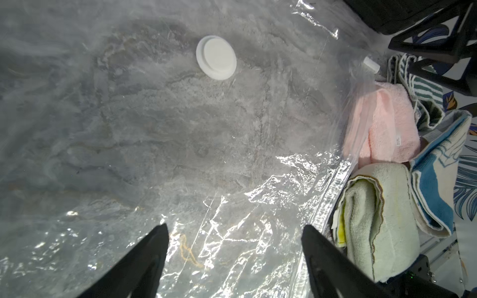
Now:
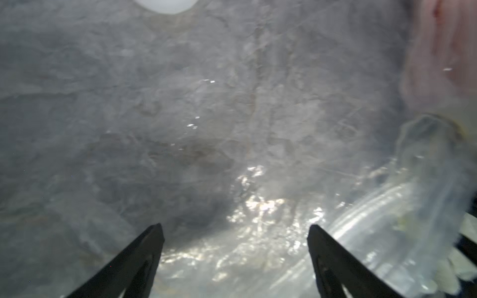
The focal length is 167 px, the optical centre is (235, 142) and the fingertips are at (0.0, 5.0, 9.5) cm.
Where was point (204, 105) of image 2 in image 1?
[230, 153]
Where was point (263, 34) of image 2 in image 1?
[264, 116]
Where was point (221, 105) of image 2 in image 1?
[238, 154]
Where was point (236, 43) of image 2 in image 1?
[249, 121]
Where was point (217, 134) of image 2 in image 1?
[235, 171]
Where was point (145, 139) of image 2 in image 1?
[197, 170]
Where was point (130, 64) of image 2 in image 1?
[196, 129]
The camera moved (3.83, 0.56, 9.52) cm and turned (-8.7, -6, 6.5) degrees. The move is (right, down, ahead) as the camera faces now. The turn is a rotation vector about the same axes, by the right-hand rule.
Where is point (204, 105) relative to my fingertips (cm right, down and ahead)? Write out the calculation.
In image 1: (230, 153)
Lens distortion: small
Corrected for the turn = (230, 153) rotated by (8.7, 6, -6.5) degrees = (247, 127)
Disparity in x = 247 - 204 = 43 px
Pixels from centre = 247 - 235 = 12 px
Depth = (focal length * move right - pixels from centre * move ahead) / disparity = (167 * 3.83 - 12 * 9.52) / 43 = (639.61 - 114.24) / 43 = 525.37 / 43 = 12.2 cm
Right of the camera: about -2.3 cm
Down from the camera: about -2.5 cm
Offset = (right, down, depth) - fingertips = (-2.3, -2.5, 12.2) - (0.0, 5.0, 9.5) = (-2.3, -7.5, 2.7) cm
Between the fingers? no
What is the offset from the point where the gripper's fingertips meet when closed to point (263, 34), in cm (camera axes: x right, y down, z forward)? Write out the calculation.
In image 1: (264, 116)
Lens distortion: small
Corrected for the turn = (264, 116) rotated by (8.7, 6, -6.5) degrees = (279, 84)
Disparity in y = 84 - 34 = 50 px
Pixels from centre = 84 - 142 = -58 px
Depth = (focal length * move down - pixels from centre * move ahead) / disparity = (167 * 0.56 - (-58) * 9.52) / 50 = (93.52 - (-552.16)) / 50 = 645.68 / 50 = 12.9 cm
Right of the camera: about 2.1 cm
Down from the camera: about -7.8 cm
Offset = (right, down, depth) - fingertips = (2.1, -7.8, 12.9) - (0.0, 5.0, 9.5) = (2.1, -12.8, 3.4) cm
Between the fingers? no
